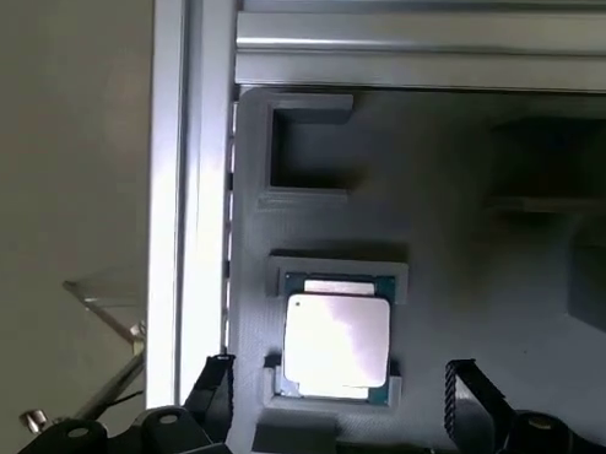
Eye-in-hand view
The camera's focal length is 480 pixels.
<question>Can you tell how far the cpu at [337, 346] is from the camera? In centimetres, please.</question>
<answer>I'd say 19.3 centimetres.</answer>
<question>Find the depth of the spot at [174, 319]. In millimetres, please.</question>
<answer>I'd estimate 213 millimetres.</answer>
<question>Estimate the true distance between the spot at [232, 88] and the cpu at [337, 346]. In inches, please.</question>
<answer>I'd say 4.6 inches.</answer>
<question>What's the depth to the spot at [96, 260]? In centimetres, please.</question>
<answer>It's 100.7 centimetres away.</answer>
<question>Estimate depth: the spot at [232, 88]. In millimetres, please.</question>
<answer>Somewhere near 205 millimetres.</answer>
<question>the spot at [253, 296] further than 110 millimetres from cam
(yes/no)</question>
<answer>yes</answer>
